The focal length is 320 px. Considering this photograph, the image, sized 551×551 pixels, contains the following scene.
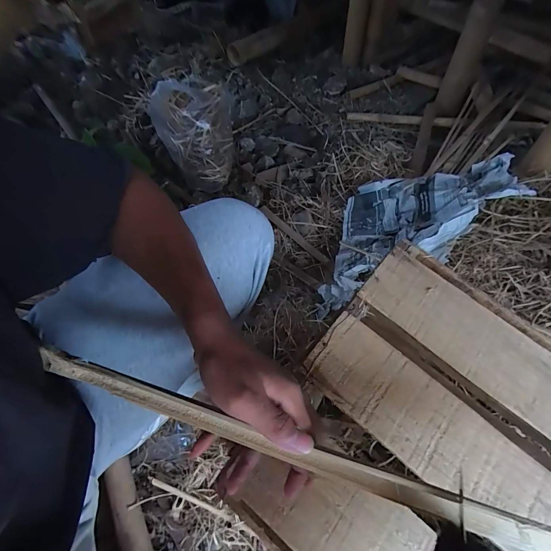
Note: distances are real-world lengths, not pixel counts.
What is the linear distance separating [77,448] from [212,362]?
0.602 feet

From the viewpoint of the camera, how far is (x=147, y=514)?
1.990 ft

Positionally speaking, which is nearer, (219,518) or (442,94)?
(219,518)

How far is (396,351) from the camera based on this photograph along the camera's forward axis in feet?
1.183

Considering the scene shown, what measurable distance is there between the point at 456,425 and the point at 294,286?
0.580 meters

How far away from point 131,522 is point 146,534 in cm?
3.9

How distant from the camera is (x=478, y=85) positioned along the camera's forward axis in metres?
1.170

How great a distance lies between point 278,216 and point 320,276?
264 millimetres

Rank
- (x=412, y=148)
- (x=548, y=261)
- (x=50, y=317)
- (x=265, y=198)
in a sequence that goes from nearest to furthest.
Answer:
1. (x=50, y=317)
2. (x=548, y=261)
3. (x=265, y=198)
4. (x=412, y=148)

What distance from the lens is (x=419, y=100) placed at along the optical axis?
1.335m

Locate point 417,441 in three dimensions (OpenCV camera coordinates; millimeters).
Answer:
(142, 167, 319)

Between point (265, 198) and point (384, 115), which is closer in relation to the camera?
point (265, 198)

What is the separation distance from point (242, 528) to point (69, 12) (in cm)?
212.2

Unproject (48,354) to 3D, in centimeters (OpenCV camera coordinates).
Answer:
(-21.0, 7.3, 29.5)

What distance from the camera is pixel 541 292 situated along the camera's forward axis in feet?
2.480

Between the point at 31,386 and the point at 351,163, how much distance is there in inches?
41.65

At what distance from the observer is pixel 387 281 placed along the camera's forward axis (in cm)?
39.7

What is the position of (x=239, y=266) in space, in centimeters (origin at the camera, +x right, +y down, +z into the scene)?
(-4.7, -1.2, 41.6)

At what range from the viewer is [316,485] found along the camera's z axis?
297mm

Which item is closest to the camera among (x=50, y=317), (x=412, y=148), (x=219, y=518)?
(x=50, y=317)

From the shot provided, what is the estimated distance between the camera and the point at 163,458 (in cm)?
65.5

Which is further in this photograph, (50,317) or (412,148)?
(412,148)

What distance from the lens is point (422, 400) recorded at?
1.107ft
